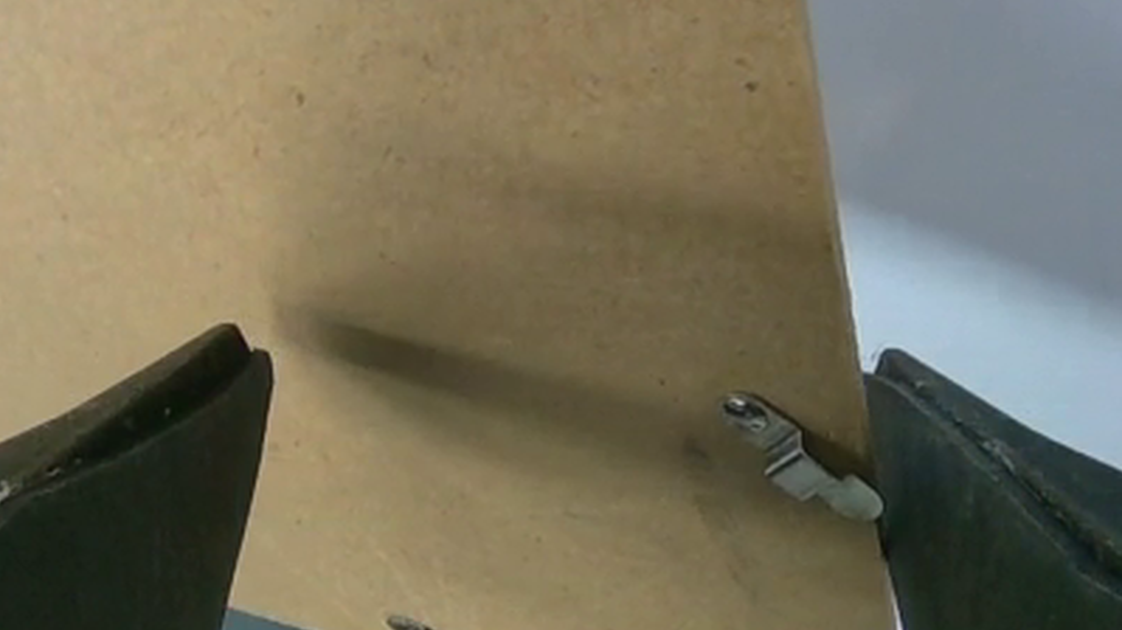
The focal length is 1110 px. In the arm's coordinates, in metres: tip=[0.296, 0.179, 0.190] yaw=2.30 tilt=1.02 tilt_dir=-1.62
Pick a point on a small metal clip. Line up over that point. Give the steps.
Small metal clip: at (752, 414)
Where the gripper would land: (559, 369)
Gap right in the image: about 0.030 m
Gap up in the image: about 0.002 m
Image right, in the arm's axes = (cos(yaw), sin(yaw)) = (cos(2.30), sin(2.30)) = (-0.666, 0.746)
Image up, in the arm's axes = (-sin(yaw), cos(yaw)) = (-0.746, -0.666)
Move = gap right * image right + gap up * image up = 0.030 * (-0.666, 0.746) + 0.002 * (-0.746, -0.666) = (-0.021, 0.021) m
Target = tip + move = (0.296, 0.179) + (-0.021, 0.021) = (0.275, 0.200) m
Length of the move = sqrt((-0.021)^2 + 0.021^2) = 0.030 m
Lined up to begin with (within 0.02 m)? 0.030 >= 0.02, so no
